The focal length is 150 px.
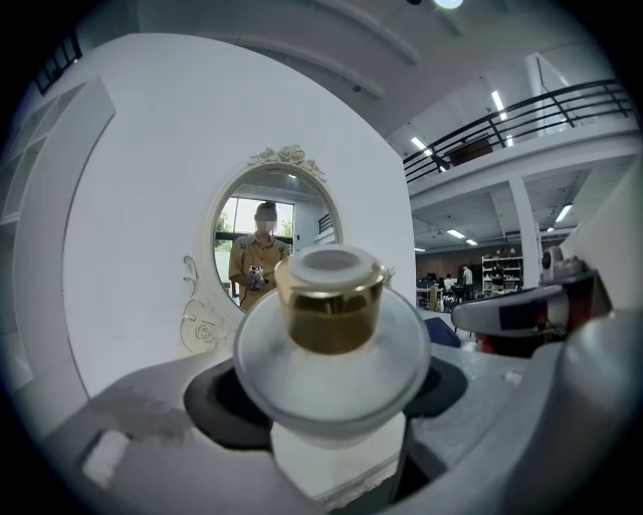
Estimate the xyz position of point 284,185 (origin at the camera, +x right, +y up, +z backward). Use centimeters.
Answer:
(-14.8, 28.4, -53.4)

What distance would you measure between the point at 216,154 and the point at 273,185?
9.37 inches

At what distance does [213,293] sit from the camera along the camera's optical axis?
1.265 ft

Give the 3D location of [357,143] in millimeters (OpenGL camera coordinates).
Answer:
(191, 668, -731)

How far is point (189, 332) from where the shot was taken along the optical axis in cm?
33.7

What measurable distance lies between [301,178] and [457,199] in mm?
3079

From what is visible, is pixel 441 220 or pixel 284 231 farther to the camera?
pixel 441 220

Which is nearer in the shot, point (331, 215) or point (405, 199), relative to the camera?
point (331, 215)

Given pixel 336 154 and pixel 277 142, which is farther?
pixel 336 154

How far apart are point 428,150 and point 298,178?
3.719m

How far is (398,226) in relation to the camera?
2.811ft

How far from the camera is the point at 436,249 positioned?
4926mm

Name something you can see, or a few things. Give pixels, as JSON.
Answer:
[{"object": "small container", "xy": [331, 337]}, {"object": "gold cap", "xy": [332, 307]}]

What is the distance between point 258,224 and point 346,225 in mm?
335

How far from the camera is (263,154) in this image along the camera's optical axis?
0.459m

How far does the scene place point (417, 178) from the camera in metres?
2.691

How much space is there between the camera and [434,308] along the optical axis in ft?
14.786

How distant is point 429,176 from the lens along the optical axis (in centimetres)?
245.4
